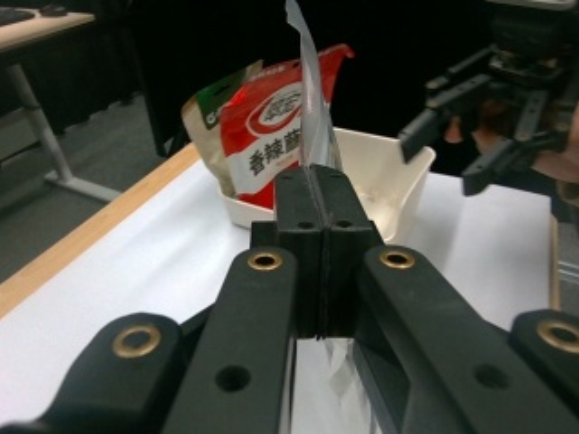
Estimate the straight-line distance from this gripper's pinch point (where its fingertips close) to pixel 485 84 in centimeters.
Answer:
25.9

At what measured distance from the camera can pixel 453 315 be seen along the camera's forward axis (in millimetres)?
62

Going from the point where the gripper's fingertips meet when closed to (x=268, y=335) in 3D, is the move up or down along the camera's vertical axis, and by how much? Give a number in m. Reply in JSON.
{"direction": "down", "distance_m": 0.023}

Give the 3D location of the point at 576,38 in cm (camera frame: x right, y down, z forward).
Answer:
(19.1, -11.9, 26.3)

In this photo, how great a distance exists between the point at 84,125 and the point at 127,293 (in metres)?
2.369

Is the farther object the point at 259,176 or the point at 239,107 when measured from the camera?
the point at 259,176

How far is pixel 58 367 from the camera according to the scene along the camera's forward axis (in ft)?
1.186

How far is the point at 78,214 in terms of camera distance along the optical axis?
1700mm

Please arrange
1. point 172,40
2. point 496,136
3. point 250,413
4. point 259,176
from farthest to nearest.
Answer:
point 172,40 → point 259,176 → point 496,136 → point 250,413

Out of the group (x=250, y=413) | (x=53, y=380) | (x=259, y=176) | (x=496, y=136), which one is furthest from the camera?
(x=259, y=176)

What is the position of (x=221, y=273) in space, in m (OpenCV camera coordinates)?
(-0.077, 0.065, 0.447)

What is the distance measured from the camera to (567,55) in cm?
27.3

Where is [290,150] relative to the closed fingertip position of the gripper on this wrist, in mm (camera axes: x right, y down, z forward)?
(-2, -75, 369)

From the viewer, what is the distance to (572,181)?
34.4 centimetres

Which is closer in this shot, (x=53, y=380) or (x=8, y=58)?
(x=53, y=380)

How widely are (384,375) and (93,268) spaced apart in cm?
46.4

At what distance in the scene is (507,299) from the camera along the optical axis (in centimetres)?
40.1

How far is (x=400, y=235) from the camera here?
0.436 m

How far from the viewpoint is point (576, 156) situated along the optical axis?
0.316 meters

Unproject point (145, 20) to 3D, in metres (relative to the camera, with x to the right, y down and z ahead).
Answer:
(-0.502, -0.685, 1.354)

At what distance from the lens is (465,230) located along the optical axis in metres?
0.485

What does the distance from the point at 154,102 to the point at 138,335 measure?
160.9 cm

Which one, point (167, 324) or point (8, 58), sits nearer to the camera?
point (167, 324)

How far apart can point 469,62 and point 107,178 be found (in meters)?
1.900

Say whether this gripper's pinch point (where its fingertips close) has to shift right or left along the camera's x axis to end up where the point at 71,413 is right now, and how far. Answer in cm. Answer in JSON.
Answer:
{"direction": "left", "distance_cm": 2.9}

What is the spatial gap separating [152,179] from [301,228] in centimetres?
60.2

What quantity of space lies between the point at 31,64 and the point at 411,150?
7.932ft
